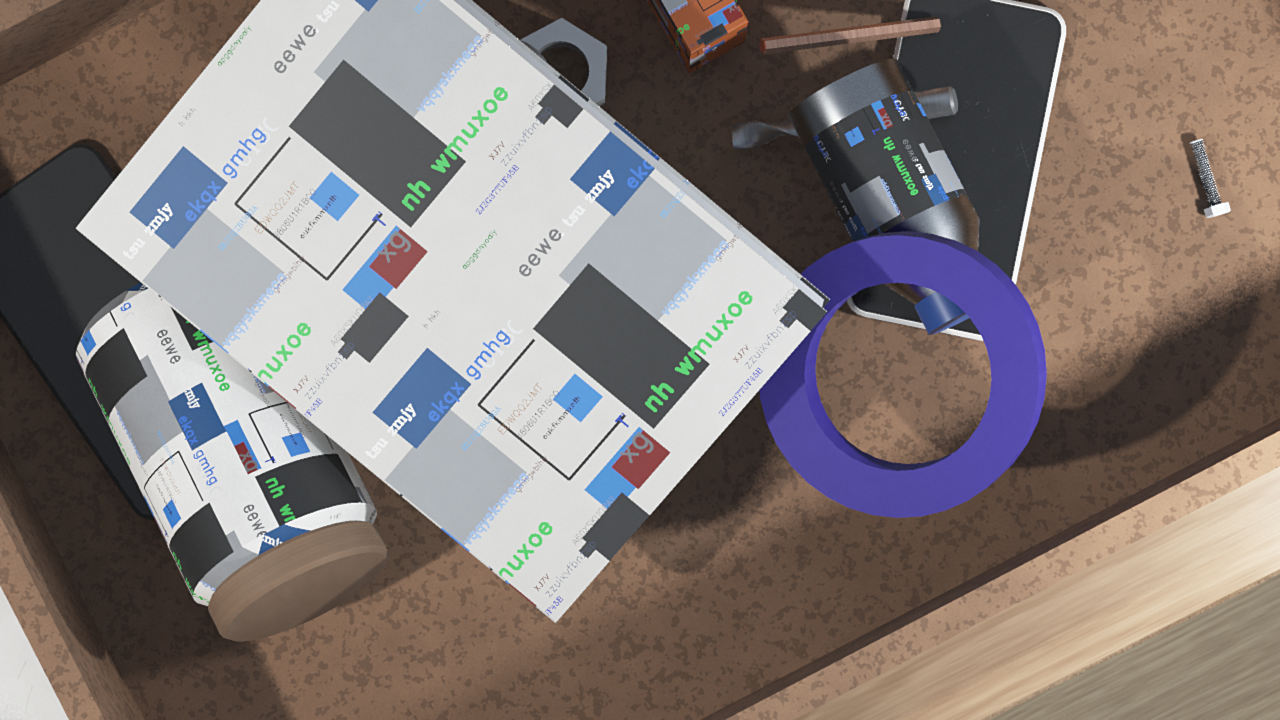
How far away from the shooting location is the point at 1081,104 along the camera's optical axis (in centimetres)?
186.2

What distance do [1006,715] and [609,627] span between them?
722mm

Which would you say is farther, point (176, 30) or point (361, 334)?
point (176, 30)

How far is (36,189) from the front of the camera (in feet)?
6.082

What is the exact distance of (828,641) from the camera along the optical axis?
1.852 meters

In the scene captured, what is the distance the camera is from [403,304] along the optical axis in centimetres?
174.3

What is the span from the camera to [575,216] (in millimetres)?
1728

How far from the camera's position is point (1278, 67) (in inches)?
73.31

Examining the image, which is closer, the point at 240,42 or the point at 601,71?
the point at 240,42

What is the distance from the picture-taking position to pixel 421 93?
67.81 inches

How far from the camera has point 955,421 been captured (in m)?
1.856

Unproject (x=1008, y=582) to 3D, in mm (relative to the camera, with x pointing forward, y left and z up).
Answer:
(1736, -146, -88)

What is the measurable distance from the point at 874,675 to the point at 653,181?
0.214m

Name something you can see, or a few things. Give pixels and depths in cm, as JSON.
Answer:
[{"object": "bolt", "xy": [1208, 182], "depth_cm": 185.3}, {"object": "book", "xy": [457, 274], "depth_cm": 173.8}]

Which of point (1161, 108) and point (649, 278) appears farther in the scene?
point (1161, 108)

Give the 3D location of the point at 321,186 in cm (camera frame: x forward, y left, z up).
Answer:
(173.5, 12.6, 6.9)

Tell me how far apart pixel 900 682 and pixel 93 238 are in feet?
1.283

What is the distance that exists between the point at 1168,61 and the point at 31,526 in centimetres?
51.6
